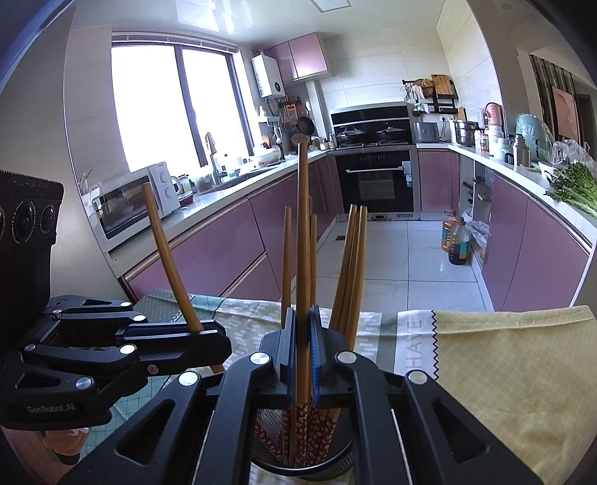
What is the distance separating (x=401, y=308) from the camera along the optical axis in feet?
3.94

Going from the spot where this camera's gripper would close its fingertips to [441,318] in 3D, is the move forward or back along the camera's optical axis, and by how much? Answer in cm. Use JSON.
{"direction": "forward", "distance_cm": 11.2}

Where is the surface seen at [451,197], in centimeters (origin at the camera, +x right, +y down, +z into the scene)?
(145.5, -59.1, 180.9)

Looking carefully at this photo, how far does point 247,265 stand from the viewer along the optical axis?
1.09 meters

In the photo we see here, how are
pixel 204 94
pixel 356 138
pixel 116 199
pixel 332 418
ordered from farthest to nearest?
1. pixel 356 138
2. pixel 204 94
3. pixel 116 199
4. pixel 332 418

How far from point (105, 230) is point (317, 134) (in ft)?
8.15

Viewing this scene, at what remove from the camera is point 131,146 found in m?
0.99

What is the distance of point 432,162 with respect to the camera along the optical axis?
1.71 metres

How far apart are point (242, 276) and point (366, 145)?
1724 mm

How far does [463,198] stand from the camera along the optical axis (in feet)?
4.79

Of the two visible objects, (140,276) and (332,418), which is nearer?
(332,418)

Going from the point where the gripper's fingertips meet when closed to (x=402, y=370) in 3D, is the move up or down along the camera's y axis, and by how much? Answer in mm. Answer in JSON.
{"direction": "down", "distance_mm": 86}

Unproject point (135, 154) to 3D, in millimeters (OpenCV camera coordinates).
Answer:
(-1011, -635, 1025)

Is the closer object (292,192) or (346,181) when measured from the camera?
(292,192)

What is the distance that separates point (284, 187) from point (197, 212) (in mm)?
733

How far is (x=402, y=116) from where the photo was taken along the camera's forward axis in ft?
6.23

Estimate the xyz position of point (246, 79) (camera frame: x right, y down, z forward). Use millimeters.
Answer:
(-543, -1788, 1724)

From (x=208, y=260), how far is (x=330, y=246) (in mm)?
1310

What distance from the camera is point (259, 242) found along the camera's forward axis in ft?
3.87

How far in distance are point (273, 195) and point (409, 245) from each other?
1.17 meters

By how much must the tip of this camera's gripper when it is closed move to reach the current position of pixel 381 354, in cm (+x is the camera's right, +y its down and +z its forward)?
(9.3, 7.6, 10.9)

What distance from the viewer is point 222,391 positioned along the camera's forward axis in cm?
5.9

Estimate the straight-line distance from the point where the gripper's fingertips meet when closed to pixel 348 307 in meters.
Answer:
0.03

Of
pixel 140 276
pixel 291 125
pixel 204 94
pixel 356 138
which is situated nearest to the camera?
pixel 140 276

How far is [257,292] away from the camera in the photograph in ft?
3.76

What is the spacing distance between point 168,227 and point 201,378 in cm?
77.9

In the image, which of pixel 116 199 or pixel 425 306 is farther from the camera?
pixel 425 306
